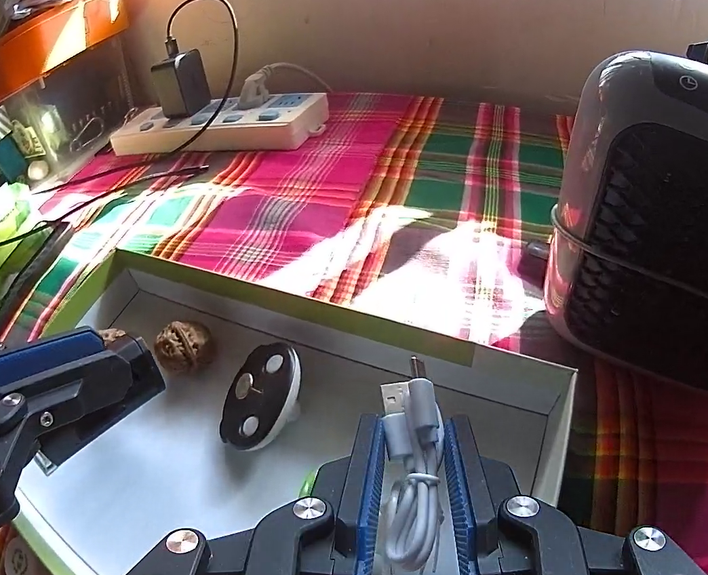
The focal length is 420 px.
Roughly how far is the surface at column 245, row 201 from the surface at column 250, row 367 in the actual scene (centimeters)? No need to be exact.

15 centimeters

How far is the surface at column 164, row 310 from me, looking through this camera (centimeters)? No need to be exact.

22 centimeters

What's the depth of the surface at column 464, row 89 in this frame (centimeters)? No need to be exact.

40 centimeters

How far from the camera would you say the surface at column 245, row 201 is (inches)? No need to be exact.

11 inches

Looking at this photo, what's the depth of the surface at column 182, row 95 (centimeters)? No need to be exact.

36 centimeters

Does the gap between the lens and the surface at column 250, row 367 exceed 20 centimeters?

no

